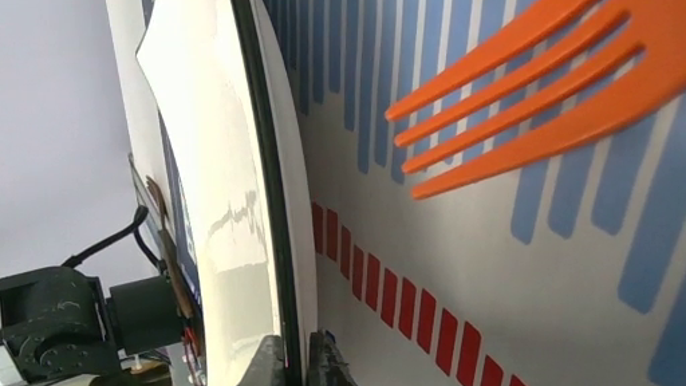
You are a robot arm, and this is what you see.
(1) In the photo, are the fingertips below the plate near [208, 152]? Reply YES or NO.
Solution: YES.
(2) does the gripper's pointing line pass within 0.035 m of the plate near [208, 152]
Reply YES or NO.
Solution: NO
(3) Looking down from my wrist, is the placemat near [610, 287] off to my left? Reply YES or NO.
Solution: NO
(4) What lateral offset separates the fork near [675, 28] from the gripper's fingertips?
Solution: 4.2 cm to the right, approximately.
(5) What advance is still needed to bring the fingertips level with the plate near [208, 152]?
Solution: About 11.9 cm.
